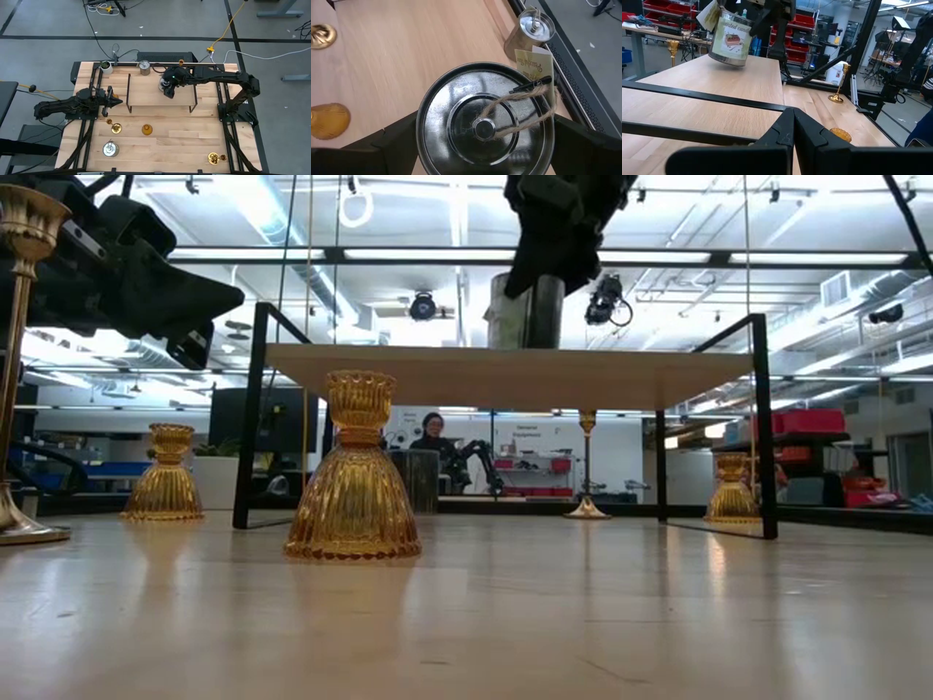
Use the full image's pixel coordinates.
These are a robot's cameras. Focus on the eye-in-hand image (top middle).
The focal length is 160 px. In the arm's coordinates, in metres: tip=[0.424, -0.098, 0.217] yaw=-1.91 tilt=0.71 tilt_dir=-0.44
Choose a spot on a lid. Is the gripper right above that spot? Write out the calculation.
Lid: at (486, 126)
Where the gripper would land: (480, 115)
Offset right in the image ≈ -0.002 m
Offset up in the image ≈ -0.010 m
Image right, in the arm's axes = (cos(yaw), sin(yaw)) = (cos(-1.91), sin(-1.91)) = (-0.333, -0.943)
Image up, in the arm's axes = (-sin(yaw), cos(yaw)) = (0.943, -0.333)
Move = offset right · image right + offset up · image up = -0.002 · (-0.333, -0.943) + (-0.010) · (0.943, -0.333) = (-0.009, 0.005) m
Goal = tip + move = (0.424, -0.098) + (-0.009, 0.005) = (0.415, -0.093) m
Distance to move = √((-0.009)² + 0.005²) = 0.010 m
Lined up (within 0.02 m)? 0.010 < 0.02, so yes
